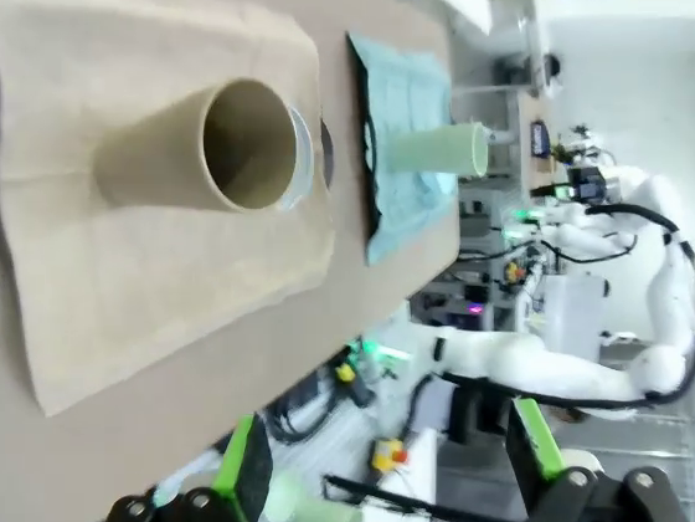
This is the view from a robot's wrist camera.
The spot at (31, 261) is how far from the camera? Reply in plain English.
Close to 0.274 m.
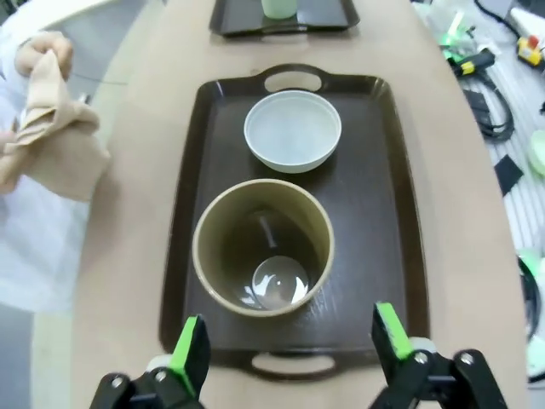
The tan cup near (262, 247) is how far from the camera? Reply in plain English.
Close to 0.331 m.
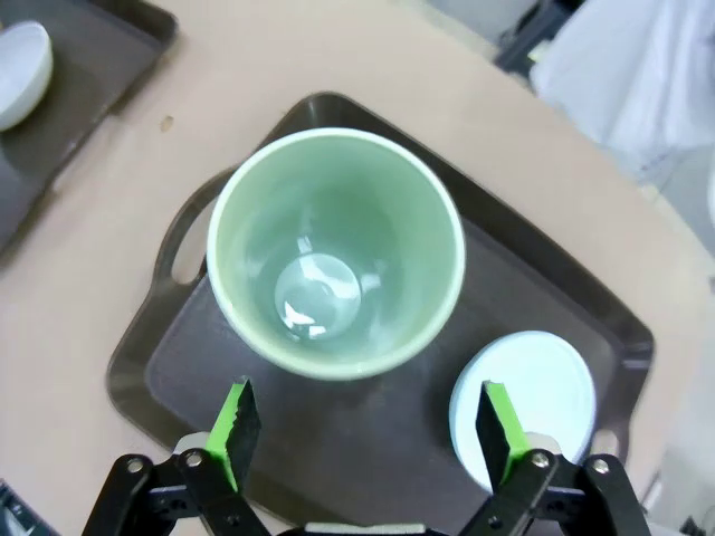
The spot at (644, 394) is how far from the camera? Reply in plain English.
Close to 0.281 m.
